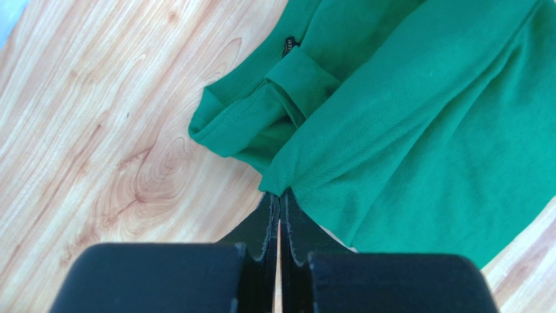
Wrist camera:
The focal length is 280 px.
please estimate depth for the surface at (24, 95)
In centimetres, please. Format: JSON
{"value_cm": 22.1}
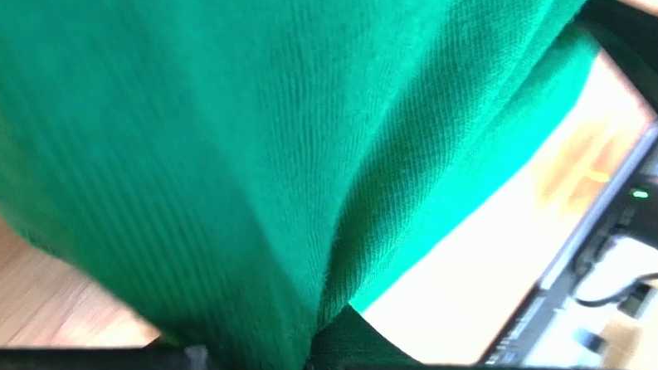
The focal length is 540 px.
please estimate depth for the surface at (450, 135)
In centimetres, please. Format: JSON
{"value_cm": 13.9}
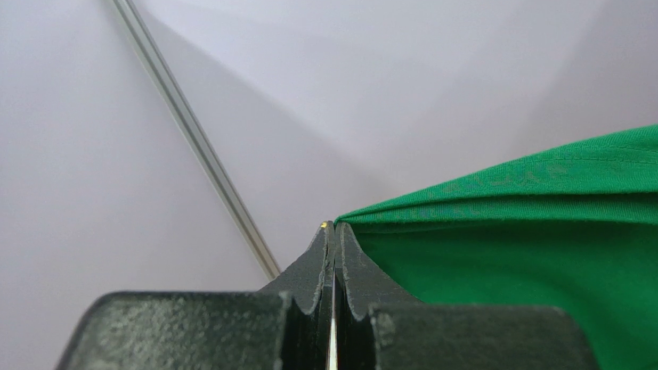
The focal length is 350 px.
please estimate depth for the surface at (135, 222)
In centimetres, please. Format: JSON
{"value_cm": 62.5}
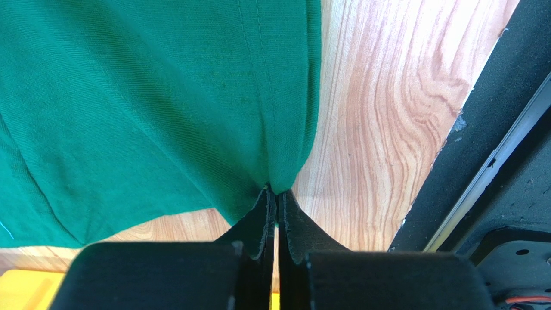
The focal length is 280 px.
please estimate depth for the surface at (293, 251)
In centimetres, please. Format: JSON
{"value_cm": 7.0}
